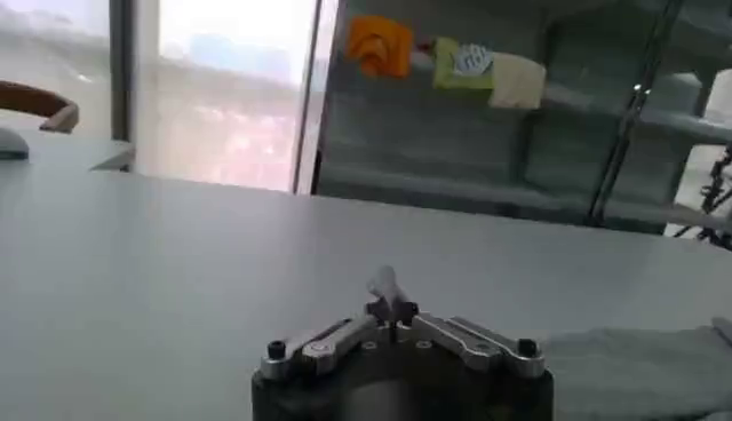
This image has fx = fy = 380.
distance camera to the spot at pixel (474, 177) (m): 1.40
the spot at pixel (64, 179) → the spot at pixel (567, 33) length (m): 1.67
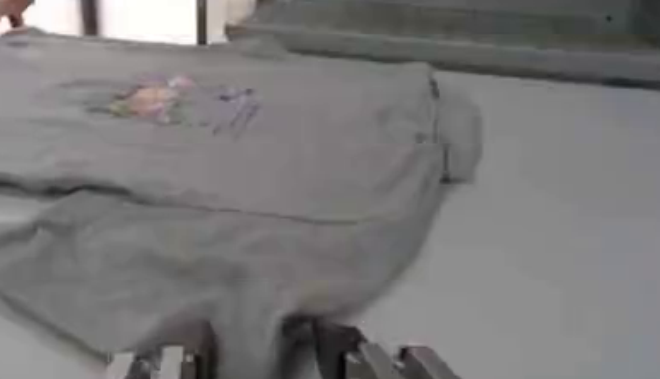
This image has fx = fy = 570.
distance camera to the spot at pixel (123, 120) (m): 0.45
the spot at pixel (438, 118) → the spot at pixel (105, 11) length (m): 1.76
